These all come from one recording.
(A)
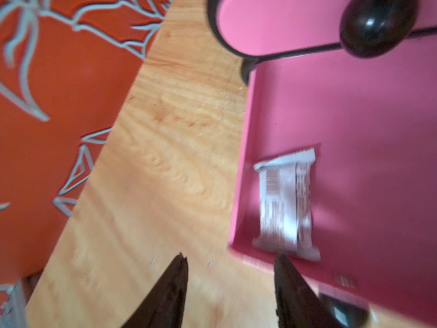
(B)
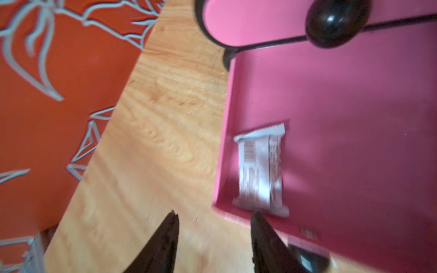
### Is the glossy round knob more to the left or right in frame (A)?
Right

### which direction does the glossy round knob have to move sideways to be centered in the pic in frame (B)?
Left

